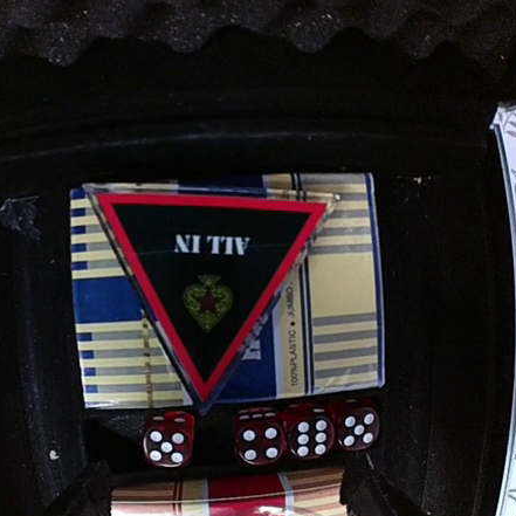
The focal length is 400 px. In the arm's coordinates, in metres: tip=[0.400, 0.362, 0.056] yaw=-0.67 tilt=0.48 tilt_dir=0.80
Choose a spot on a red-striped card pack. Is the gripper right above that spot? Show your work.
Red-striped card pack: pixel (198, 502)
Where the gripper would land: (222, 437)
Error right in the image ≈ -0.009 m
Error up in the image ≈ -0.016 m
Image right, in the arm's axes = (cos(yaw), sin(yaw)) = (cos(-0.67), sin(-0.67)) = (0.784, -0.621)
Image up, in the arm's axes = (-sin(yaw), cos(yaw)) = (0.621, 0.784)
Move = error right × image right + error up × image up = -0.009 × (0.784, -0.621) + (-0.016) × (0.621, 0.784) = (-0.017, -0.007) m
Goal = tip + move = (0.400, 0.362) + (-0.017, -0.007) = (0.383, 0.355) m
Distance to move = √((-0.017)² + (-0.007)²) = 0.018 m
Lined up (within 0.02 m)? 0.018 < 0.02, so yes
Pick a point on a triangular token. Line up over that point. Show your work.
Triangular token: pixel (210, 287)
Where the gripper would land: (222, 437)
Error right in the image ≈ -0.003 m
Error up in the image ≈ 0.051 m
Image right, in the arm's axes = (cos(yaw), sin(yaw)) = (cos(-0.67), sin(-0.67)) = (0.784, -0.621)
Image up, in the arm's axes = (-sin(yaw), cos(yaw)) = (0.621, 0.784)
Move = error right × image right + error up × image up = -0.003 × (0.784, -0.621) + 0.051 × (0.621, 0.784) = (0.029, 0.042) m
Goal = tip + move = (0.400, 0.362) + (0.029, 0.042) = (0.429, 0.404) m
Distance to move = √(0.029² + 0.042²) = 0.051 m
Lined up already (within 0.02 m)? 0.051 ≥ 0.02, so no
